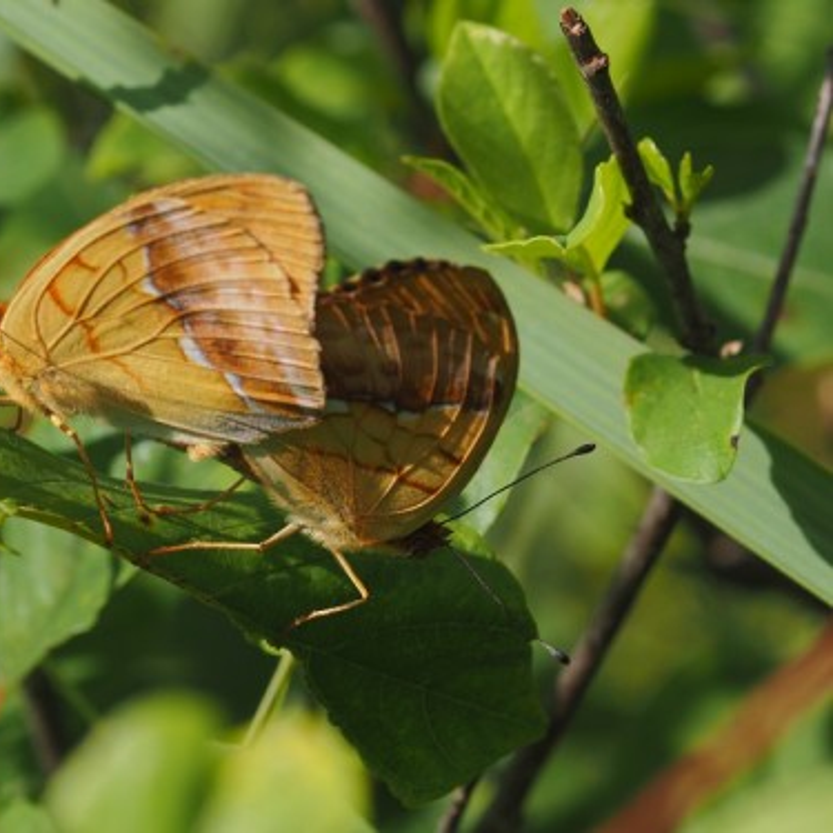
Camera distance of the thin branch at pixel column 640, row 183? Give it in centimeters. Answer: Somewhere near 21.6cm.
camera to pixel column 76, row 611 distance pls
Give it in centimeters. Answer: About 25.1cm from the camera.
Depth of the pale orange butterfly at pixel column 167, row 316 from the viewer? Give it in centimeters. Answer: The pale orange butterfly at pixel column 167, row 316 sits about 25.9cm away.
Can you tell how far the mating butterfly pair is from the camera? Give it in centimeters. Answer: Maybe 25.0cm.
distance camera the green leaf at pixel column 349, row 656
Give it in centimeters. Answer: Somewhere near 22.0cm.
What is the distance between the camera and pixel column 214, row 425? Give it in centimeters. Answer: Approximately 25.4cm.
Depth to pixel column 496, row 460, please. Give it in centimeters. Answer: Pixel column 496, row 460 sits about 24.6cm away.
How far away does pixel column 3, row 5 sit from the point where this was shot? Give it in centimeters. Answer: The camera is 24.7cm from pixel column 3, row 5.
